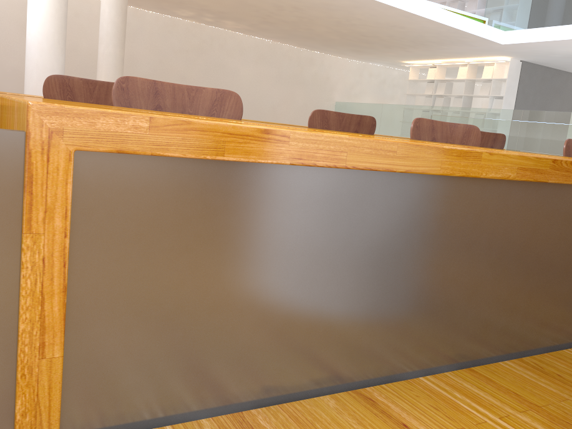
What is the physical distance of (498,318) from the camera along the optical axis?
1080mm

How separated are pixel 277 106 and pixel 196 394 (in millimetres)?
12478

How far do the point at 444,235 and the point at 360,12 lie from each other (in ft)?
28.7

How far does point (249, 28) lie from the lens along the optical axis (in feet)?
37.8

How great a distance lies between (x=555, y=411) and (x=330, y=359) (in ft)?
1.26

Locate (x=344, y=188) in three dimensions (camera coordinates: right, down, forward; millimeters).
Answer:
(88, -39, 832)

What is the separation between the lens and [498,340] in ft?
3.59

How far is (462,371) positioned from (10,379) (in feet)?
2.47

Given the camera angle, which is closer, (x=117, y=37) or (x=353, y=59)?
(x=117, y=37)

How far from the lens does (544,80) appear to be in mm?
11172

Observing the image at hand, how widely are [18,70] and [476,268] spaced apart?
10.9 m

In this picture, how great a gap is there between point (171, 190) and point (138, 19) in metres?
11.4

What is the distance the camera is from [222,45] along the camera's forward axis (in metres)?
12.0

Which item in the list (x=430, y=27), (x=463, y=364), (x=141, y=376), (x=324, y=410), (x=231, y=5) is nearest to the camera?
(x=141, y=376)

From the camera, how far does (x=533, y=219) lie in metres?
1.07

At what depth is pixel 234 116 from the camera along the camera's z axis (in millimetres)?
1685

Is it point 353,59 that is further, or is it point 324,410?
point 353,59

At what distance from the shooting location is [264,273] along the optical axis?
2.60ft

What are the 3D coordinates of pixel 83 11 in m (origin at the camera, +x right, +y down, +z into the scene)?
(-3.84, -3.85, 10.52)

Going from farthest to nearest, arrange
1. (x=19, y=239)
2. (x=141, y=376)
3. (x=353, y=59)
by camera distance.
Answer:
(x=353, y=59), (x=141, y=376), (x=19, y=239)

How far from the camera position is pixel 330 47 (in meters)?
12.4

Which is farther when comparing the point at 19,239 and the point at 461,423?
the point at 461,423

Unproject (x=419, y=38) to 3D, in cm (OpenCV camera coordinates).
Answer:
(243, -321, 998)
